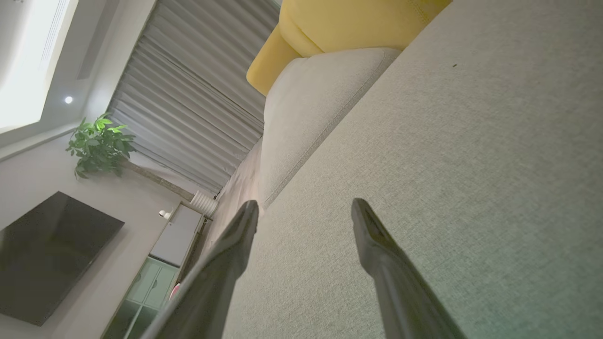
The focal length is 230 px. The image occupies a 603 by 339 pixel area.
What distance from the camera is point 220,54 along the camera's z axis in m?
3.232

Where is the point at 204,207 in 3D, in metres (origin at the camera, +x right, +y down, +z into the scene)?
(-1.425, 0.283, 3.401)

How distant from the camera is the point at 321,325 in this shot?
190 mm

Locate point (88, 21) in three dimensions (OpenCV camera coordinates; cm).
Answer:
(-240.3, -188.2, 245.0)

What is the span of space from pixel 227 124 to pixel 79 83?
1.962 meters

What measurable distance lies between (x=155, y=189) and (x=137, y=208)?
50.0 cm

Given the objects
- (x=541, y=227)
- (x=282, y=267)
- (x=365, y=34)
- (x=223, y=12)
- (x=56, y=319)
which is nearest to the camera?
(x=541, y=227)

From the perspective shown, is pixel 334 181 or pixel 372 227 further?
pixel 334 181

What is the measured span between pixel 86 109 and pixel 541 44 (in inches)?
185.66

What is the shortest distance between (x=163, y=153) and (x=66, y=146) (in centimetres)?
121.2

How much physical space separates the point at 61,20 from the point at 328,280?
3.328 meters

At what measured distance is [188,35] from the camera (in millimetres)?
3087

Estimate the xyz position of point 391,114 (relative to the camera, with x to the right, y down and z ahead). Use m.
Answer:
(0.107, -0.088, 0.275)

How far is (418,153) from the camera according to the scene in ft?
0.676

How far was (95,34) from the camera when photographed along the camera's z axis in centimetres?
268.0

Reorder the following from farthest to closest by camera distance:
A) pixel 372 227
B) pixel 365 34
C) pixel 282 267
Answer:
pixel 365 34 → pixel 282 267 → pixel 372 227

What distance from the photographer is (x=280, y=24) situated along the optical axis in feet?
6.247

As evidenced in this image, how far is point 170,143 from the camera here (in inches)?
148.56

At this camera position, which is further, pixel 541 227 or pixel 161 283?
pixel 161 283

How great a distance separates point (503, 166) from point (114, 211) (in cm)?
346.5

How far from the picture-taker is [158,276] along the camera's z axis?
2.145 metres

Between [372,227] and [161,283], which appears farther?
[161,283]

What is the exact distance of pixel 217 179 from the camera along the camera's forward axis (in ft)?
13.604
